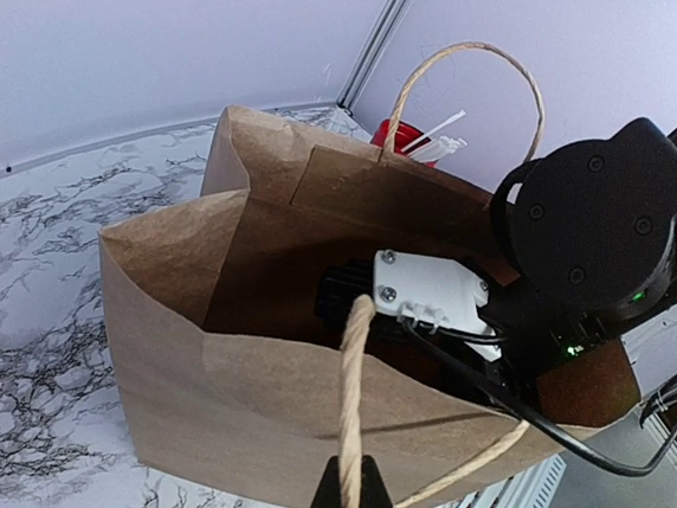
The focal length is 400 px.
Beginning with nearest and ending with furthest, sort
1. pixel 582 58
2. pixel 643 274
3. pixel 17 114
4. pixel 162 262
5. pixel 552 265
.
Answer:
pixel 643 274, pixel 552 265, pixel 162 262, pixel 17 114, pixel 582 58

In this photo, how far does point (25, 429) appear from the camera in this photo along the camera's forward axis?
0.276m

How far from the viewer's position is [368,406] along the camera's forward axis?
0.425 ft

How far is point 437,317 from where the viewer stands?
18.1cm

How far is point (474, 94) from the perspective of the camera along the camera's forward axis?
752mm

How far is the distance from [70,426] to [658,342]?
0.951 metres

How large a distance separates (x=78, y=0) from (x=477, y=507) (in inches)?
32.15

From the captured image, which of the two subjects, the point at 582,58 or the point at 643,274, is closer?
the point at 643,274

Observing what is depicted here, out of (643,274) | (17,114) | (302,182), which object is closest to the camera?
(643,274)

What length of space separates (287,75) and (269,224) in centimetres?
64.3

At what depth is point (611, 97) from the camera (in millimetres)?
564

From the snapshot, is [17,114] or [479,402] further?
[17,114]

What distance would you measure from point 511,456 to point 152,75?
664mm

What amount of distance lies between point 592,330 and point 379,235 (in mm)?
132

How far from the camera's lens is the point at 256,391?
0.132 metres

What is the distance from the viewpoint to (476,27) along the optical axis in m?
0.690

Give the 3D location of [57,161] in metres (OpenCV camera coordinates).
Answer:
(-0.420, -0.140, 0.487)

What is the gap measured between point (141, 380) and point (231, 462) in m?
0.102

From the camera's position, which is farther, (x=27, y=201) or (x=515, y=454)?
(x=27, y=201)

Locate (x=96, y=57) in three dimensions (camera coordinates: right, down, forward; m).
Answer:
(-0.347, -0.282, 0.454)

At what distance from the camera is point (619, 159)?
105 millimetres

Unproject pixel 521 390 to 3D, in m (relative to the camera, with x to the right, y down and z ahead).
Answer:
(0.100, 0.074, 0.195)

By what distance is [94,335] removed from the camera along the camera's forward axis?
369 mm
